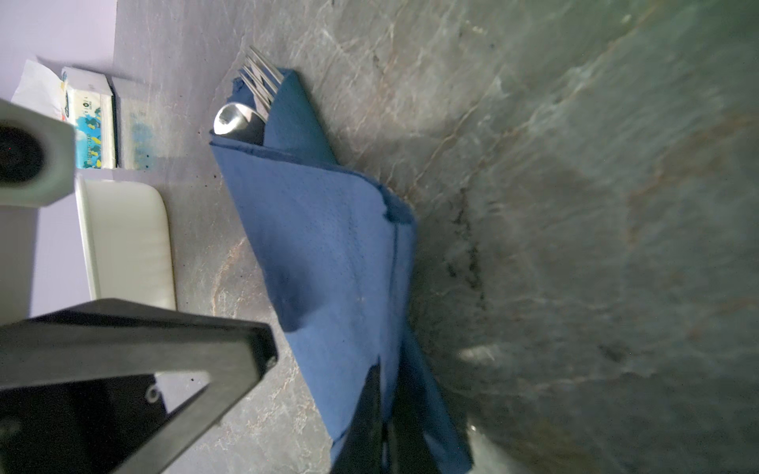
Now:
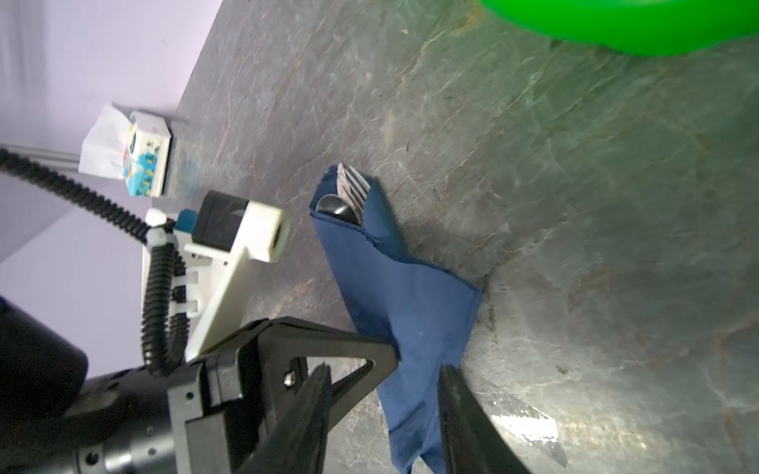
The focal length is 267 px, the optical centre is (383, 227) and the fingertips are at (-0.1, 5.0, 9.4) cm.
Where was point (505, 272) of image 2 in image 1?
[496, 177]
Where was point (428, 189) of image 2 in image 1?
[366, 61]
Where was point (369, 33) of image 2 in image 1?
out of view
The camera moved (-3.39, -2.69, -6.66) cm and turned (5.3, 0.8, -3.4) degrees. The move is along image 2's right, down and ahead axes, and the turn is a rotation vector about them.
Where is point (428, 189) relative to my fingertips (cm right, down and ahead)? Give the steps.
Match in image 1: (366, 61)
Lens distortion: small
With the camera's turn undone = (366, 61) rotated by (-5.3, -0.8, 3.4) degrees = (372, 93)
Parallax in y = 93 − 189 = -96 px
Pixels from centre = 93 − 227 = -134 px
Depth = (focal length × move down − pixels from centre × move ahead) / parallax = (267 × (-2.69) − (-134) × (-6.66)) / (-96) = (-718.23 − 892.44) / (-96) = -1610.67 / (-96) = 16.8 cm
Right of the camera ≈ 2.8 cm
Down from the camera ≈ -2.2 cm
From the fingertips = (right, down, depth) − fingertips = (2.8, -2.2, 16.8) − (-0.1, 5.0, 9.4) = (2.9, -7.2, 7.4) cm
Between the fingers? no
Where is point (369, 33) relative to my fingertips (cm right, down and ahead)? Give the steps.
Match in image 1: out of view, so can't triangulate
Estimated depth ≈ 20.5 cm
Right of the camera ≈ -1.1 cm
Down from the camera ≈ -14.0 cm
From the fingertips = (right, down, depth) − fingertips = (-1.1, -14.0, 20.5) − (-0.1, 5.0, 9.4) = (-1.0, -19.0, 11.1) cm
Between the fingers? no
